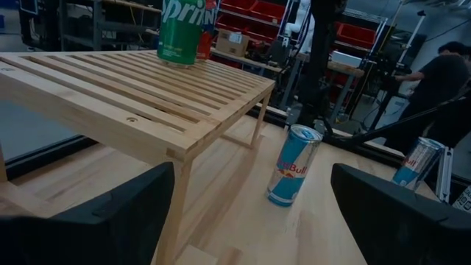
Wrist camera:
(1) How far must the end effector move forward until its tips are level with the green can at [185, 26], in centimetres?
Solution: 31.6 cm.
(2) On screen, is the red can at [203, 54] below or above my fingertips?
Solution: Above.
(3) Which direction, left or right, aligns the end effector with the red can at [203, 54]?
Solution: Left.
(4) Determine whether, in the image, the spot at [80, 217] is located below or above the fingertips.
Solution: Below.
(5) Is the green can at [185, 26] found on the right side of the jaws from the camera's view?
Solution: No.
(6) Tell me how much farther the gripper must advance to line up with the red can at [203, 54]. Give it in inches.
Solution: 16.5 in.
